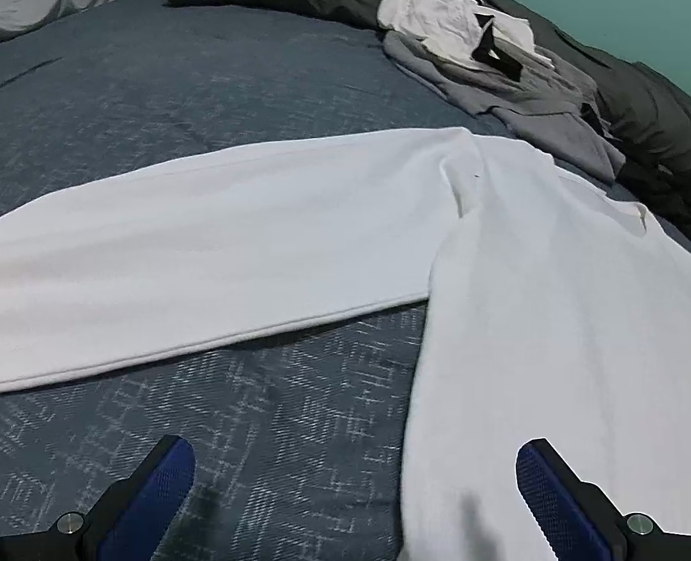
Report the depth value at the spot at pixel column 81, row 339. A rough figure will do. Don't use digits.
One hundred forty-nine millimetres
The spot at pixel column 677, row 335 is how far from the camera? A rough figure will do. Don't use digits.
Two hundred sixty millimetres
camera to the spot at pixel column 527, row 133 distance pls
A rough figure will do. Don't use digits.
Four hundred eighty-three millimetres
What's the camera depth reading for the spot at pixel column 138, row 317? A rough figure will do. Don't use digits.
One hundred sixty-four millimetres
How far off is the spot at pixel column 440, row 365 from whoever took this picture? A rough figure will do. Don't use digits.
One hundred seventy-six millimetres
